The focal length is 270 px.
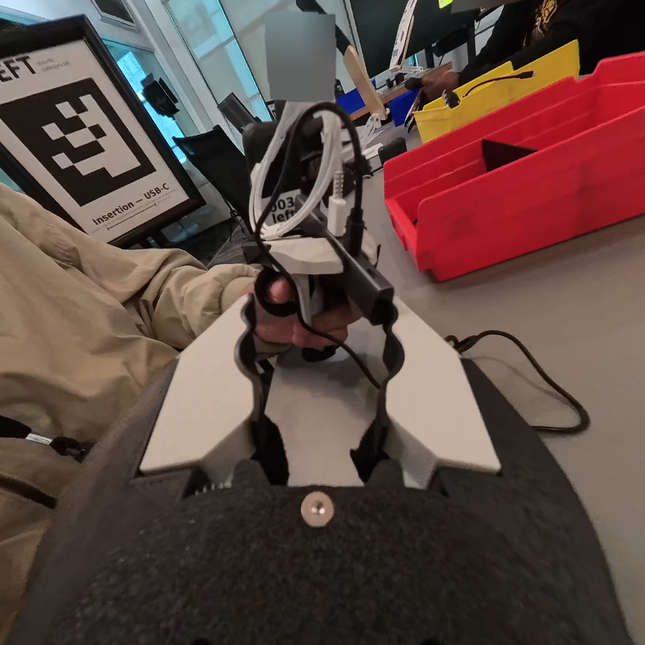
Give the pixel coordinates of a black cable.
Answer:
(568, 398)

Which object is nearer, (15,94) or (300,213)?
(300,213)

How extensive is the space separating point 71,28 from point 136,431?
70.3 cm

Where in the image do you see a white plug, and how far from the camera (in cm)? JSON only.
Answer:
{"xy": [338, 213], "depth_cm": 13.5}

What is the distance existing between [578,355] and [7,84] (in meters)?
0.780

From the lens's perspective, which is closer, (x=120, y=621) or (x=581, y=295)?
(x=120, y=621)

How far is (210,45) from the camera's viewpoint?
394.1cm

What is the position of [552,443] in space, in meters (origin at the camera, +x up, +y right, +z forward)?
(-0.072, 0.137, 0.162)

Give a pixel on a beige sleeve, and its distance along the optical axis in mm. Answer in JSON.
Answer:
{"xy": [87, 296], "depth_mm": 296}

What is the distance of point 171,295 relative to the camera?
360mm

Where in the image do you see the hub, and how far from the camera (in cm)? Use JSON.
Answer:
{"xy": [363, 279], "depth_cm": 12.3}

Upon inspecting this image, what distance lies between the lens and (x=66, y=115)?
0.447 m

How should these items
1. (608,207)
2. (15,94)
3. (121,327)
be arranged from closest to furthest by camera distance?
(608,207) < (121,327) < (15,94)

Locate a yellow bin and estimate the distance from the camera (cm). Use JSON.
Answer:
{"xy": [488, 94], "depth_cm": 61.0}

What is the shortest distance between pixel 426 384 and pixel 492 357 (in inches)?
6.85

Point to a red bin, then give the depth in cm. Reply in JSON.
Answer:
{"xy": [523, 195], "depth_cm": 24.3}

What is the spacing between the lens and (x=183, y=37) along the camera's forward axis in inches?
152.63

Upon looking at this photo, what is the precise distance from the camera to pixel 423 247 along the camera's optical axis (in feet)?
0.910

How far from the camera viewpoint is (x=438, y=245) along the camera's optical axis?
275 millimetres

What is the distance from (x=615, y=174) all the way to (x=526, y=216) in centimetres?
6.9

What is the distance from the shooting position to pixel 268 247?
0.548ft

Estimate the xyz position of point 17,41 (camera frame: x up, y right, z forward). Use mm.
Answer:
(414, -449, 398)

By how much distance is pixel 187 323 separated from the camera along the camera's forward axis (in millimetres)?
345
